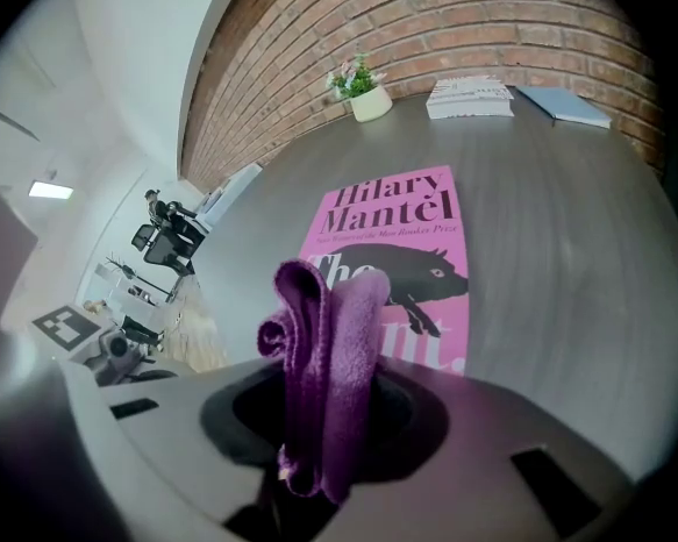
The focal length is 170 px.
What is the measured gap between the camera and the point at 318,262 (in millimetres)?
175

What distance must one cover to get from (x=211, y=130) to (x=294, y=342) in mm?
1769

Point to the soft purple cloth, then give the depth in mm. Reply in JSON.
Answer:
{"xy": [329, 334], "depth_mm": 81}

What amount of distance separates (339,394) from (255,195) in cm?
64.0

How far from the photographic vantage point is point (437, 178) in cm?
15.3

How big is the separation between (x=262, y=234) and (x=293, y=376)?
0.331 metres

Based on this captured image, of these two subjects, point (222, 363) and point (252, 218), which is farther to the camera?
point (222, 363)

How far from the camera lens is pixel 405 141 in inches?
10.67

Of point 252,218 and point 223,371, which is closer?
point 223,371

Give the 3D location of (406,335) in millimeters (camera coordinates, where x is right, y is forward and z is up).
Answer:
(43, 105, -41)

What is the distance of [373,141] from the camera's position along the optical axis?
0.327m

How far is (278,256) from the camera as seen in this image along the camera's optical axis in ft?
0.884

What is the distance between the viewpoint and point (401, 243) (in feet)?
0.459

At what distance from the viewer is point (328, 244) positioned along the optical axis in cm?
18.1

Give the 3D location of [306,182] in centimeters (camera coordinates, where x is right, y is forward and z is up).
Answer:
(-7.4, 37.4, 20.7)

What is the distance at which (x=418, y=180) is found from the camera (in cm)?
16.5

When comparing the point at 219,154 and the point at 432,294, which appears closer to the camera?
the point at 432,294

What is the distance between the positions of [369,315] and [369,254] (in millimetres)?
76
